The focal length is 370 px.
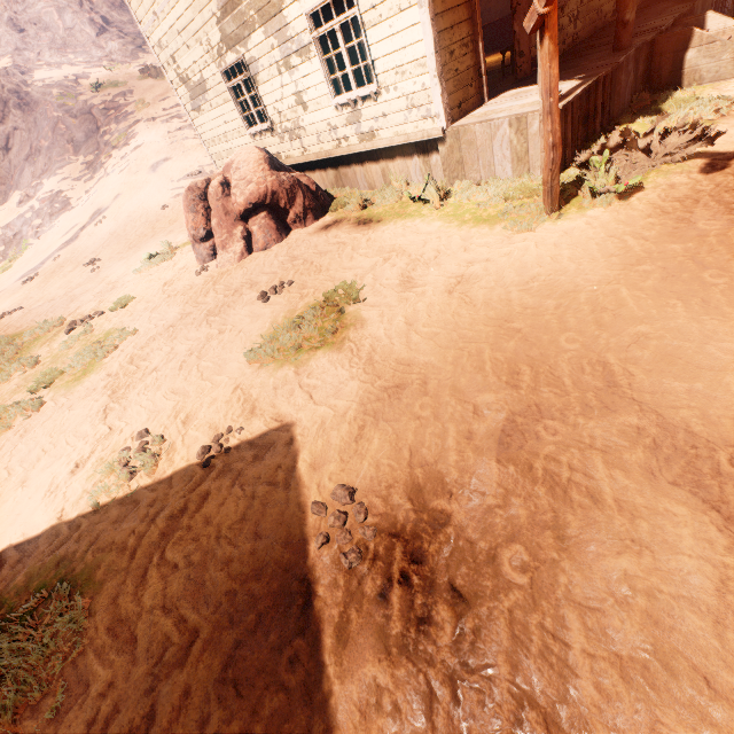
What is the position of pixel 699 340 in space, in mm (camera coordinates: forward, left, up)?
(2809, -2541, 206)

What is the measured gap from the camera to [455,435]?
287cm

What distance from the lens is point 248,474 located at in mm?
3289

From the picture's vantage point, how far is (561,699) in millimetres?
1652

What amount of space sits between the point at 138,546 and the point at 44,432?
3.36 m

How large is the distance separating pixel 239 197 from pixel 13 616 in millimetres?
7577

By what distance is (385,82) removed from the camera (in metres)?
6.73

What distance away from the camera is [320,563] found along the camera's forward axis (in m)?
2.48

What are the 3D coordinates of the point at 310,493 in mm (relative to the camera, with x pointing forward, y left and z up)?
(2924, 452, -1010)

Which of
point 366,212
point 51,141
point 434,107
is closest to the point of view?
point 434,107

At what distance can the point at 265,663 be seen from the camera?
2.14 metres

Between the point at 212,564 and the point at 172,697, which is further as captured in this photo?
the point at 212,564

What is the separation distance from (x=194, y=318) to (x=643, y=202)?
22.4 feet

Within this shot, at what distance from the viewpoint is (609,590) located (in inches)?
74.1

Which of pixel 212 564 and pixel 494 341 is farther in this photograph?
pixel 494 341

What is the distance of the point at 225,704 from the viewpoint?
2.04 m

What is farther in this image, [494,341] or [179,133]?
[179,133]

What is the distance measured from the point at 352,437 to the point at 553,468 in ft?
5.14

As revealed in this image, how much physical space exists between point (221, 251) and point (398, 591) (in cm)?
812

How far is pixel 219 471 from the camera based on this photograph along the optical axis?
3.42 m

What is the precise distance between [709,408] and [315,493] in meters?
2.78

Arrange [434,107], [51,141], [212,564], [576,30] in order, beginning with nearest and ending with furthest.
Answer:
[212,564] < [434,107] < [576,30] < [51,141]

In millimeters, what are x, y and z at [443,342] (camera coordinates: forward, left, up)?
(3783, -786, 254)
